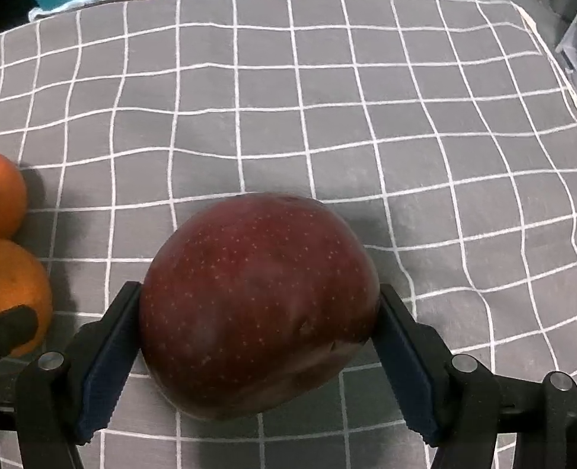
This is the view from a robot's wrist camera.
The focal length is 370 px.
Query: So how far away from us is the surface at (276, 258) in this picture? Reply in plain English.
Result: Close to 0.087 meters.
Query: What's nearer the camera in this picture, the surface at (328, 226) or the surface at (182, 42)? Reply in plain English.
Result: The surface at (328, 226), it seems.
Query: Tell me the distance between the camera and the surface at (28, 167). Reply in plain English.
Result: Somewhere near 0.202 meters.
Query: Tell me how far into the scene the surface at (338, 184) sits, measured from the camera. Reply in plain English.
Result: Roughly 0.205 meters from the viewpoint.
